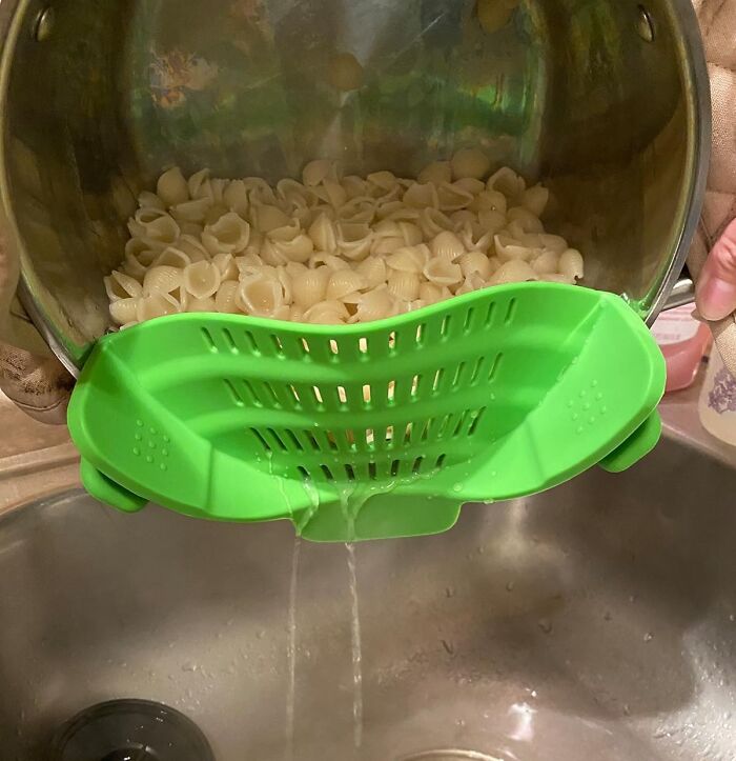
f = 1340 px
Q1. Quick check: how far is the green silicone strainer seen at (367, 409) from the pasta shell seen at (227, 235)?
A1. 0.131 m.

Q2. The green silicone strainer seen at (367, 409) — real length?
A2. 0.262 m.

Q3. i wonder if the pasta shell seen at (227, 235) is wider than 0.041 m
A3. No.

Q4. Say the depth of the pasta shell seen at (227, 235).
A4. 0.659 m.

